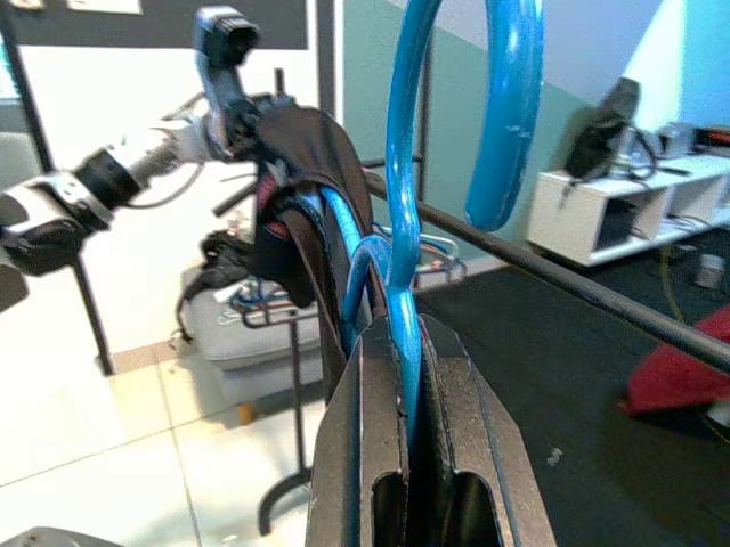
3D dist the point at <461, 424> to the point at <175, 353>	143.7 centimetres
measured distance the point at <140, 425> to the point at <280, 508>	42.7 centimetres
depth to the point at <280, 508>	97.8 centimetres
